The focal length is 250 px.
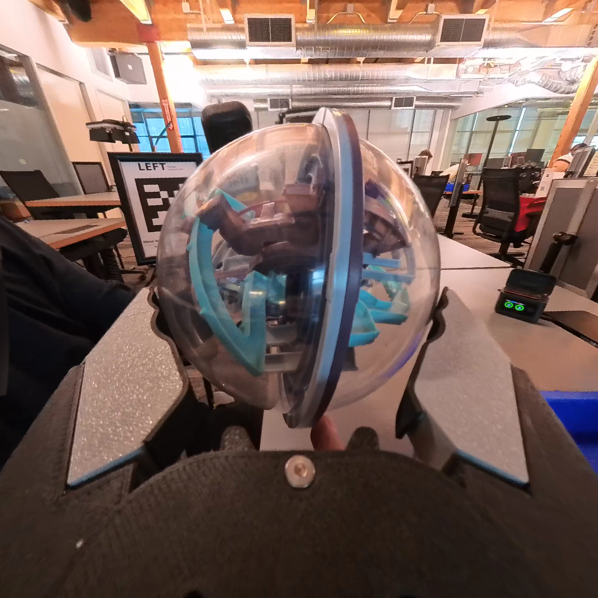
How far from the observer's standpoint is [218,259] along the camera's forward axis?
0.099 metres

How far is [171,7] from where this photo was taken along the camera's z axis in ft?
12.615

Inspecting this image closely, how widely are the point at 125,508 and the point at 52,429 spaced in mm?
33

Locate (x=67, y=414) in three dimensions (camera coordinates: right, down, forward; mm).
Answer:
(-59, 29, 64)

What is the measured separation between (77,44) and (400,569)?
6722 mm

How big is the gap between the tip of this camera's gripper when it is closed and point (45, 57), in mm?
6012

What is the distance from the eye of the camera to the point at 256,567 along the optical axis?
1.52 inches

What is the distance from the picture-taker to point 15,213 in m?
3.232

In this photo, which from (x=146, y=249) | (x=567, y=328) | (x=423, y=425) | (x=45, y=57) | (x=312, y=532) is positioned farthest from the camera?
(x=45, y=57)

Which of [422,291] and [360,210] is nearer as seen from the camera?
[360,210]

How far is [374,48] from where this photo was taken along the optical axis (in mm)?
3751

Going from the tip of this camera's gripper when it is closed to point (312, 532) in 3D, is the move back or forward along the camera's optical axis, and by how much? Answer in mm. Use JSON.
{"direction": "back", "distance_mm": 111}

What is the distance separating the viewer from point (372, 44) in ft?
12.110

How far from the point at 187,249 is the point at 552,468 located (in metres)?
0.126

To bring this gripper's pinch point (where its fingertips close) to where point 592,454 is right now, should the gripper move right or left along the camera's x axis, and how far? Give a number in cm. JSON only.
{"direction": "right", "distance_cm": 32.8}

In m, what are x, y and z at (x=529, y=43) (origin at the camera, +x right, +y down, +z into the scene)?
(3.448, -3.816, 3.751)

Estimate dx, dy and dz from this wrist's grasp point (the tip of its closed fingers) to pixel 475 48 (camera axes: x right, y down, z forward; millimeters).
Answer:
(2596, -3665, 3531)

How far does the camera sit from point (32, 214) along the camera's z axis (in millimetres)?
1905

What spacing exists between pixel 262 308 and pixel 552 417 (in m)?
0.088

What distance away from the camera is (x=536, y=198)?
2.273 m

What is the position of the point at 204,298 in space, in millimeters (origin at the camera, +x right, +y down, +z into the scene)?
(-36, 0, 97)

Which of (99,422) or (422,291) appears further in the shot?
(422,291)

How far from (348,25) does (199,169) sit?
5250mm

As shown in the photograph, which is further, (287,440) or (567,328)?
(567,328)

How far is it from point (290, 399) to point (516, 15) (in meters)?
6.953

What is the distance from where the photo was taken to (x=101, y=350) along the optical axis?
0.271 feet

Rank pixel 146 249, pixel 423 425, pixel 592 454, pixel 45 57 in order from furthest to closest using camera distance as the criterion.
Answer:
1. pixel 45 57
2. pixel 146 249
3. pixel 592 454
4. pixel 423 425
